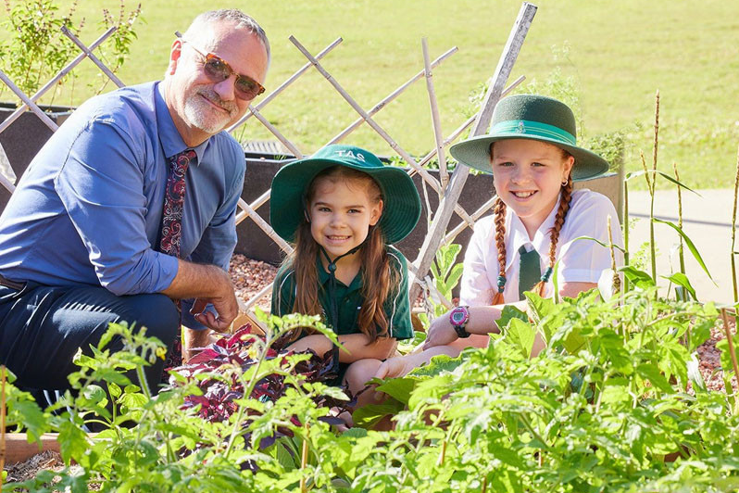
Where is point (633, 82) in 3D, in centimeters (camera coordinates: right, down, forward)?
(306, -191, 1199)

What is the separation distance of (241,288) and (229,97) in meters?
2.12

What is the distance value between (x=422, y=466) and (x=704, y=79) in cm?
1183

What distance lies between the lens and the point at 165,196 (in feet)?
8.02

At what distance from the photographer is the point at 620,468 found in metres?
1.02

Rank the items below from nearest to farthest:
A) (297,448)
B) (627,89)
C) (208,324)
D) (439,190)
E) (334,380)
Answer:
(297,448)
(334,380)
(208,324)
(439,190)
(627,89)

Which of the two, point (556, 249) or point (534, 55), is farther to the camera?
point (534, 55)

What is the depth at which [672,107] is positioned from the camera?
10.9 m

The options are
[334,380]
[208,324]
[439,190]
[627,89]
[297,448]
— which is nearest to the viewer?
[297,448]

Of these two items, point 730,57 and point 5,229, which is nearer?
point 5,229

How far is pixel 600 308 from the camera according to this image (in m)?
1.03

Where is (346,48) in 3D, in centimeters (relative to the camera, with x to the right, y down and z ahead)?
(-30, -258, 1334)

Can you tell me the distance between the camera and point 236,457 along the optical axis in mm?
1001

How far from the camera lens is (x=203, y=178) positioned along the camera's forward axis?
2.55 metres

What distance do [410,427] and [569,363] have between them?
25 cm

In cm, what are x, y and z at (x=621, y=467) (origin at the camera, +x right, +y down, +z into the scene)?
(25, 22, 103)

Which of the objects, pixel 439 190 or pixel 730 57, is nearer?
pixel 439 190

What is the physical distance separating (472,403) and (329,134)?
8543mm

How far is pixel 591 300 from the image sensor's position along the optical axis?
1204 millimetres

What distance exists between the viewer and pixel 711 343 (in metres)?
3.56

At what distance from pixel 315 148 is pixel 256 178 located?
13.7 ft

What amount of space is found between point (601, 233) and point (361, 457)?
142 centimetres

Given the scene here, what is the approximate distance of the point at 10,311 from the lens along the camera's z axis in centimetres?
235
